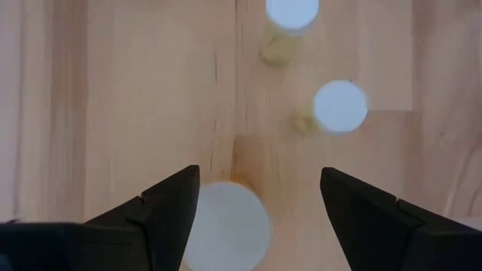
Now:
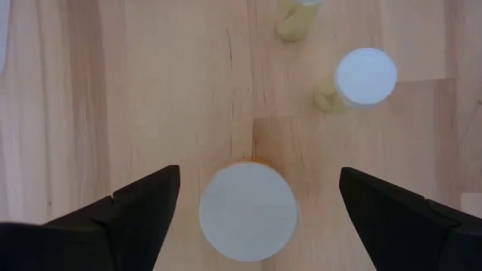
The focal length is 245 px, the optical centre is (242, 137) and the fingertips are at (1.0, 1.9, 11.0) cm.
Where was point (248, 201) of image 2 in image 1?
[225, 219]
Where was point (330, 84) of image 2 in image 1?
[308, 109]
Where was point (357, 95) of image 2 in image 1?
[332, 122]
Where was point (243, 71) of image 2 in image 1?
[227, 89]
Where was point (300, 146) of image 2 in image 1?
[278, 165]
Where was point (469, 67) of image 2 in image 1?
[433, 102]
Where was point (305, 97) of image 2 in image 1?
[285, 118]
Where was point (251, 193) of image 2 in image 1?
[228, 211]
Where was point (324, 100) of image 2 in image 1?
[303, 123]
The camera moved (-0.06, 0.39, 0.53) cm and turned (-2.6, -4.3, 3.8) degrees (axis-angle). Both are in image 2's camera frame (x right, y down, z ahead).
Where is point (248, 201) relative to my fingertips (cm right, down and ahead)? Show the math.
Match in image 1: (225, 219)
Lens distortion: small
With the camera's turn undone = (225, 219) rotated by (2.6, 4.3, -3.8) degrees = (249, 207)
Disparity in y = 207 − 201 = 6 px, too small to triangulate
Estimated depth ≈ 11.0 cm
Right of the camera = (x − centre x) × depth ÷ focal length = (248 − 242) × 11.0 ÷ 245 = 0.3 cm
Down from the camera = (y − centre y) × depth ÷ focal length = (201 − 137) × 11.0 ÷ 245 = 2.9 cm
Offset = (right, down, depth) − fingertips = (0.3, 2.9, 11.0) − (1.0, 1.9, 11.0) = (-0.7, 1.0, 0.0) cm
Is that point where the fingertips would close? yes
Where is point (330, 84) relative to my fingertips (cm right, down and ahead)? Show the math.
Match in image 1: (308, 109)
Lens distortion: small
With the camera's turn undone = (308, 109) rotated by (2.6, 4.3, -3.8) degrees = (326, 92)
Disparity in y = 92 − 84 = 8 px, too small to triangulate
Estimated depth ≈ 16.7 cm
Right of the camera = (x − centre x) × depth ÷ focal length = (330 − 242) × 16.7 ÷ 245 = 6.0 cm
Down from the camera = (y − centre y) × depth ÷ focal length = (84 − 137) × 16.7 ÷ 245 = -3.6 cm
Offset = (right, down, depth) − fingertips = (6.0, -3.6, 16.7) − (1.0, 1.9, 11.0) = (5.0, -5.5, 5.7) cm
Is that point where the fingertips would close? no
